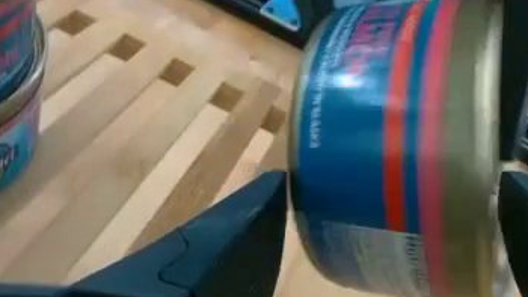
<question>Would the centre of the photo get closer to the salmon can @ <396, 166> if the salmon can @ <396, 166> were nudged slightly rightward?
1: yes
2: no</question>
<answer>2</answer>
<question>If the image were rotated by four quarter turns, would the salmon can @ <396, 166> sit on the right or left?
1: left
2: right</question>
<answer>2</answer>
